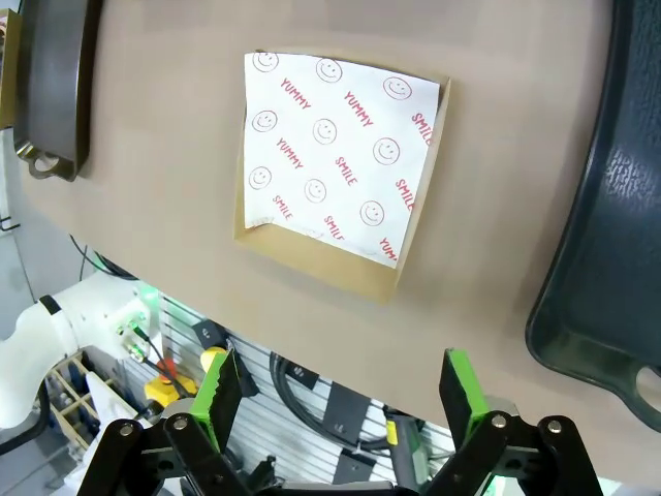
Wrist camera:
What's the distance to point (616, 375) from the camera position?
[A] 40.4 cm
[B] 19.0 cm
B
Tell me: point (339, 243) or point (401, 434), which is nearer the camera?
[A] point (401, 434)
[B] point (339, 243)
B
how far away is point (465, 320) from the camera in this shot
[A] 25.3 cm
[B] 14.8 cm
A
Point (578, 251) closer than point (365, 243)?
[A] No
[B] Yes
B
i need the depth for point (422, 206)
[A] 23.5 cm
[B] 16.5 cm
A
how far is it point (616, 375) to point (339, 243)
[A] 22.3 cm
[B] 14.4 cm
A
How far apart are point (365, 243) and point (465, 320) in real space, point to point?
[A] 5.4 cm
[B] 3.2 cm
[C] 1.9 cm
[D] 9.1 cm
D
